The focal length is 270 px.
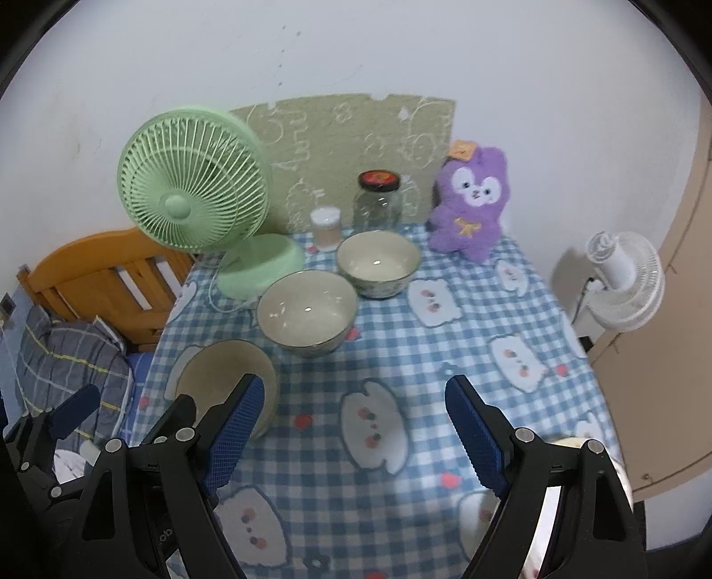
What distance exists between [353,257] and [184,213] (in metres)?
0.257

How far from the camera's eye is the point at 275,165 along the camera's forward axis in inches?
17.71

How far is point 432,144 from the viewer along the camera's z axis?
0.435 metres

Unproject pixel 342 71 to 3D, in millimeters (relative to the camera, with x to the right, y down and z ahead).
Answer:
(-18, -383, 326)

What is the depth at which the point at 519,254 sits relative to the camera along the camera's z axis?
499mm

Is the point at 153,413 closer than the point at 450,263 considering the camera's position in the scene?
Yes

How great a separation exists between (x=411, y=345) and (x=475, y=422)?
0.293 meters

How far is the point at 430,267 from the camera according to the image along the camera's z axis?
476 mm

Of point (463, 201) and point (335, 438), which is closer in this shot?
point (335, 438)

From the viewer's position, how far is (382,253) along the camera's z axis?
438 mm

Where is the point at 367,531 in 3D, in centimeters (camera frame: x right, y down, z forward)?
(1.4, 23.6, 21.6)

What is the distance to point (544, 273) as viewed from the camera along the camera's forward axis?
702 millimetres

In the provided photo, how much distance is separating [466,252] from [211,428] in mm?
497

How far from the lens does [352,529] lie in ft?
0.713

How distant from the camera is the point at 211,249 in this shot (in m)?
0.347

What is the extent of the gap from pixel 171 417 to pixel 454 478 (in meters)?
0.284

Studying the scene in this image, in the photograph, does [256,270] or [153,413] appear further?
[256,270]

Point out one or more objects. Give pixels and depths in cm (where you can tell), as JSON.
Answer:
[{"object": "plate", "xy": [574, 442]}, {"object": "soft checked tablecloth", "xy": [449, 351], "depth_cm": 36.3}]
